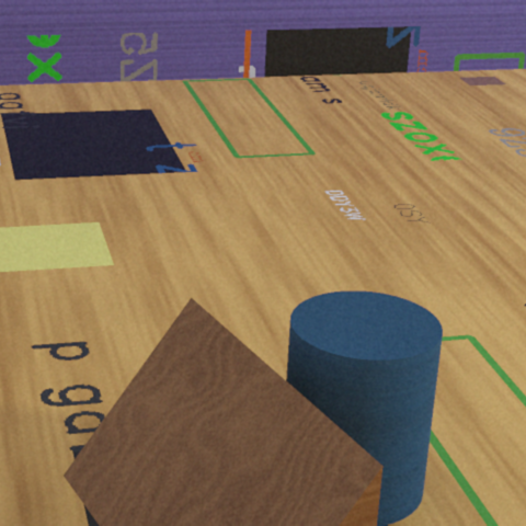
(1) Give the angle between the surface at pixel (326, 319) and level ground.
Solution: 0°
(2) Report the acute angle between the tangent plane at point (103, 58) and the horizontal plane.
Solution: 90°
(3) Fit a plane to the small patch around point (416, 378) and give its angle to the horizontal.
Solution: 90°
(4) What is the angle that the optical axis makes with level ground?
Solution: 24°
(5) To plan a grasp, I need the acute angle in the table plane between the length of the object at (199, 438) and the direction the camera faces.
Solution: 31°
